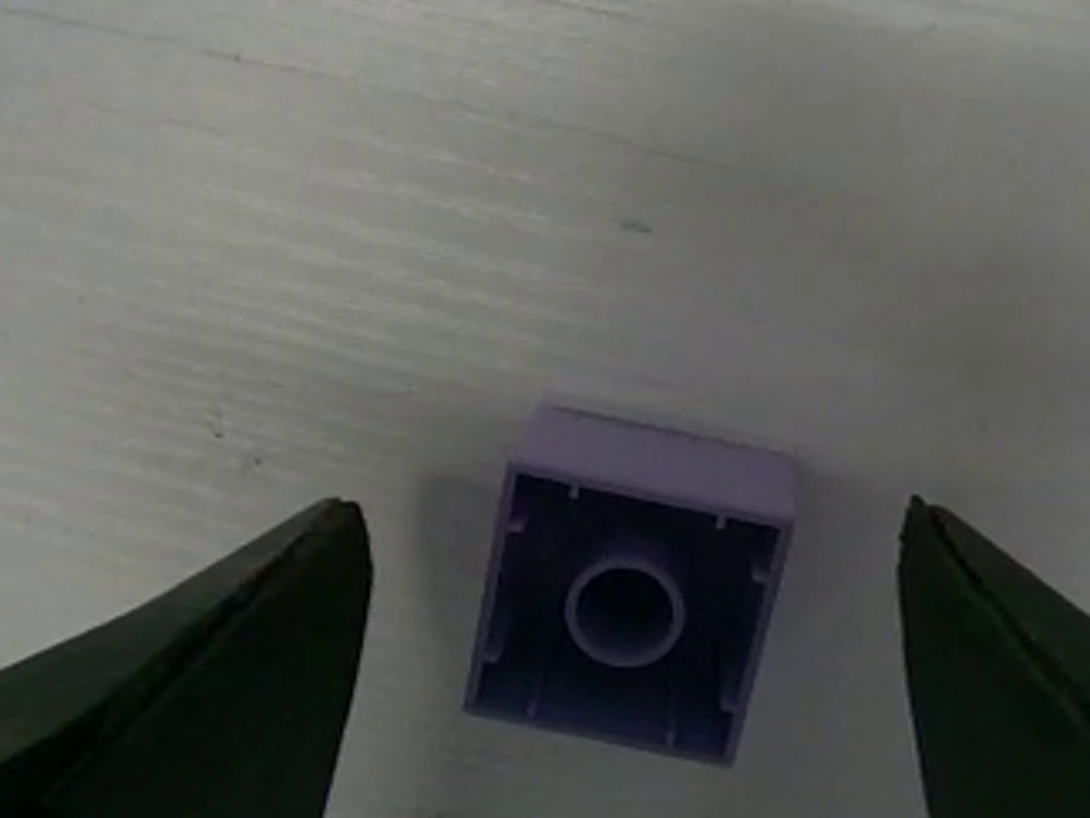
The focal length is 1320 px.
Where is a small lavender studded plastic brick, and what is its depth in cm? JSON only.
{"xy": [637, 547], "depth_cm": 14.7}
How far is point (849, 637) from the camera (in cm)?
16.9
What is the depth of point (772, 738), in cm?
17.3
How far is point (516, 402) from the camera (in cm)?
16.2
